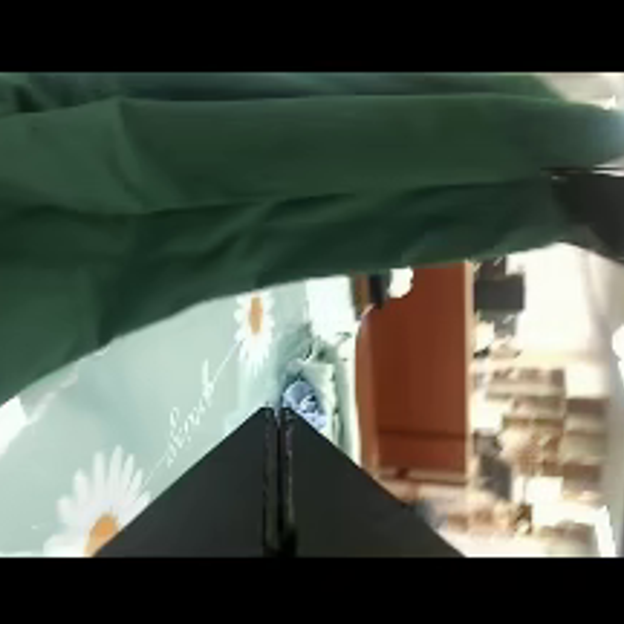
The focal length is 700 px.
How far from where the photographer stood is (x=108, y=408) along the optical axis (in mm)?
430

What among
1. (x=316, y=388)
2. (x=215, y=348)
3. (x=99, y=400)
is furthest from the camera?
(x=316, y=388)

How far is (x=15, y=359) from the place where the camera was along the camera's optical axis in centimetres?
33.2

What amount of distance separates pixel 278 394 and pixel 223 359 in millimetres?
167

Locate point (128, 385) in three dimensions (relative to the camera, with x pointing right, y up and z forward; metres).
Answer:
(-0.121, -0.049, 0.454)

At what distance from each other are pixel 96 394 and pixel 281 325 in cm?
39.1

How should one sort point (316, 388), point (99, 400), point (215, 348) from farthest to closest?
point (316, 388), point (215, 348), point (99, 400)

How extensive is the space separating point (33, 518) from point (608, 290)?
18.398 ft

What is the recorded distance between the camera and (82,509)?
1.318 feet

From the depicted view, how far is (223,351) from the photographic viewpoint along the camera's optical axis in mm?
620

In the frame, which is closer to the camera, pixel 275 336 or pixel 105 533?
pixel 105 533

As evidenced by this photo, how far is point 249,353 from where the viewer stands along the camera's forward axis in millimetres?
686

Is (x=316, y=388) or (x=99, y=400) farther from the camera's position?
(x=316, y=388)

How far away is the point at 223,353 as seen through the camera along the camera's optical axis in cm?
61.9

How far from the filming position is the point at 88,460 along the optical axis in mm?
407

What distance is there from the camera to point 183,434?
533 millimetres

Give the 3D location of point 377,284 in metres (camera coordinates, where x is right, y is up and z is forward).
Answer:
(0.116, 0.049, 1.244)

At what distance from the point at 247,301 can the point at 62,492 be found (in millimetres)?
329

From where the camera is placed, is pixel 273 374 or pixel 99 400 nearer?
pixel 99 400

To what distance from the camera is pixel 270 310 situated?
751 millimetres

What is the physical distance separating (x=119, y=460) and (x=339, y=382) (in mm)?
501

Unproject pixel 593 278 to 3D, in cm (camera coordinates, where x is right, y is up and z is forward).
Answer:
(217.5, 25.6, 544.7)

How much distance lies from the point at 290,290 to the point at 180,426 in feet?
1.082
